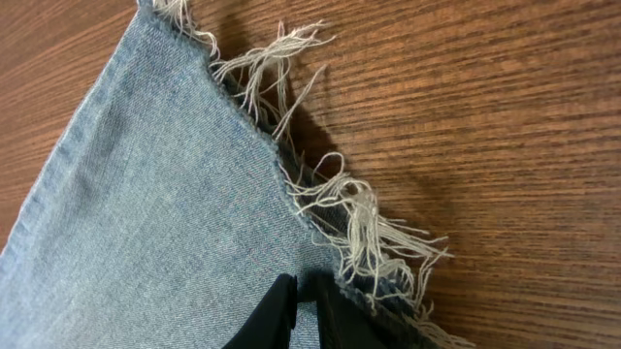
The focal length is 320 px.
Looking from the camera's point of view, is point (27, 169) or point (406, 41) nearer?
point (406, 41)

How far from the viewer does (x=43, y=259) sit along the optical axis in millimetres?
185

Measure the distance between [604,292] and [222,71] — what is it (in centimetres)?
12.2

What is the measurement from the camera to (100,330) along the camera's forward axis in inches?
6.35

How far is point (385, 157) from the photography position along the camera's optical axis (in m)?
0.089

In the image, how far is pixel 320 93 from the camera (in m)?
0.097

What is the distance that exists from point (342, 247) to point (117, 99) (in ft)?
0.389

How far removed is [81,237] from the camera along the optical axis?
0.165 m

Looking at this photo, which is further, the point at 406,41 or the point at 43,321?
the point at 43,321

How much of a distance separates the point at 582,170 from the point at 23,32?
262 millimetres

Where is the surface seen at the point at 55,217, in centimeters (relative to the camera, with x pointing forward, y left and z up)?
(17.4, 14.1, -2.5)

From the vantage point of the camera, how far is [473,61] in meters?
0.077

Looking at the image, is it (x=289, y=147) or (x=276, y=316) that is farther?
(x=289, y=147)

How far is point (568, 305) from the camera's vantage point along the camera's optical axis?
0.235 ft

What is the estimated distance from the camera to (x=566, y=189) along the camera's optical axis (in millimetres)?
70

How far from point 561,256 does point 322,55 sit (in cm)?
8.1

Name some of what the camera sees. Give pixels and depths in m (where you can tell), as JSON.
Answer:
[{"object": "loose threads", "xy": [359, 223]}, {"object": "denim", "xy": [166, 194], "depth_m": 0.132}]

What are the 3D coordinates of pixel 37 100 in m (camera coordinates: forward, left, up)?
(0.178, 0.154, 0.042)
